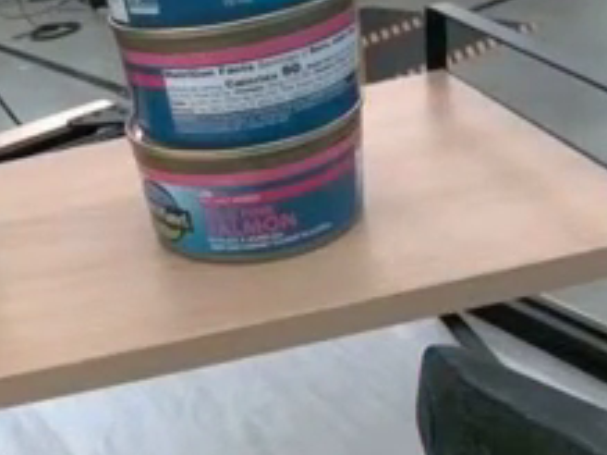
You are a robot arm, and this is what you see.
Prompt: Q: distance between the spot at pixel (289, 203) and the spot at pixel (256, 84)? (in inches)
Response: Approximately 1.7 in

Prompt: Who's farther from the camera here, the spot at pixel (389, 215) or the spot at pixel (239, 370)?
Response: The spot at pixel (239, 370)

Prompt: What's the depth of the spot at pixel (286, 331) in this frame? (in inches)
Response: Approximately 11.3 in

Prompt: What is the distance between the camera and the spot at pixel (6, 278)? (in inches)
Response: Approximately 12.7 in

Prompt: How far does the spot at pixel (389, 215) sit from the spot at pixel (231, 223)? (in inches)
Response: Approximately 2.5 in

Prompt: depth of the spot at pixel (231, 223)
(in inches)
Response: Approximately 12.2 in

